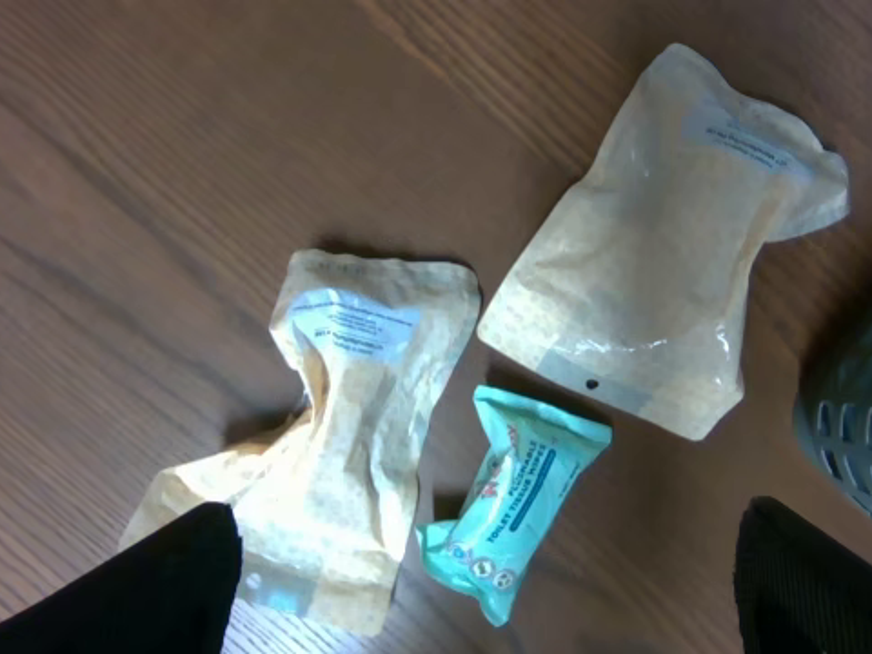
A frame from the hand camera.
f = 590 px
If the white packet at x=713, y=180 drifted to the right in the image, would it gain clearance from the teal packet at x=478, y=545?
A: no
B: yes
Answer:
B
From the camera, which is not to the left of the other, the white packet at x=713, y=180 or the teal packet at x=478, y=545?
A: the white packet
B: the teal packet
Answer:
A
